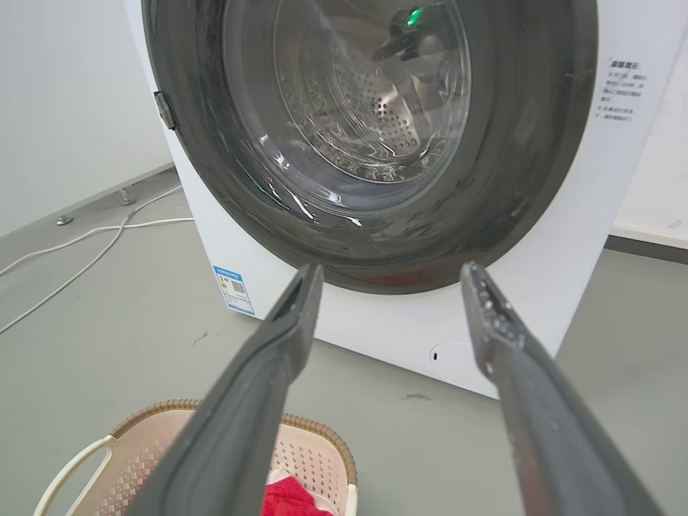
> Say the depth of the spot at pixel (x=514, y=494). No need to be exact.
462 millimetres.
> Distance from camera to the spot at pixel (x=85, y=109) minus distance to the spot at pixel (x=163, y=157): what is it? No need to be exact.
-266 millimetres.
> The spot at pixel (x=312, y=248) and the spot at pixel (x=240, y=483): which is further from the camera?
The spot at pixel (x=312, y=248).
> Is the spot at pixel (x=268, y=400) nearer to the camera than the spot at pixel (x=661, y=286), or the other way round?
The spot at pixel (x=268, y=400).
